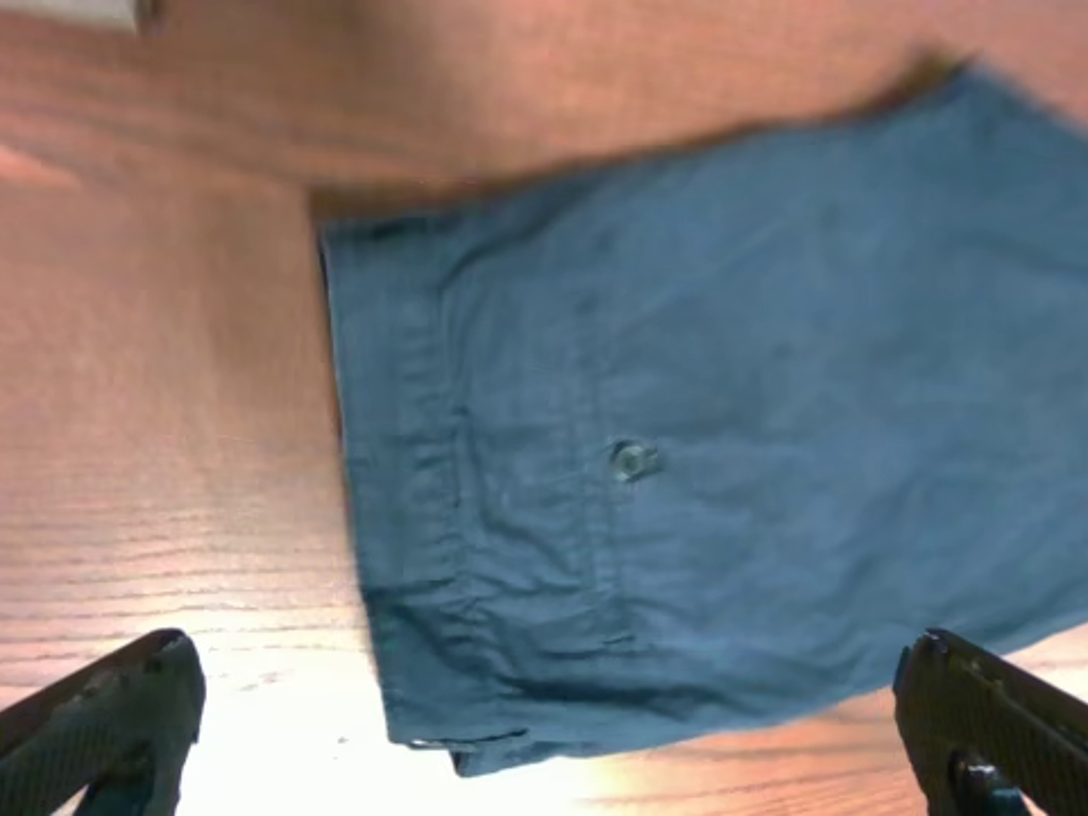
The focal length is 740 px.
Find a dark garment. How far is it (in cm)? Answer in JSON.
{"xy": [767, 393], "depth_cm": 32.8}
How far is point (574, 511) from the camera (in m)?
0.298
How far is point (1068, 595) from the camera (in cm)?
39.0
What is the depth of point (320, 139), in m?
0.287
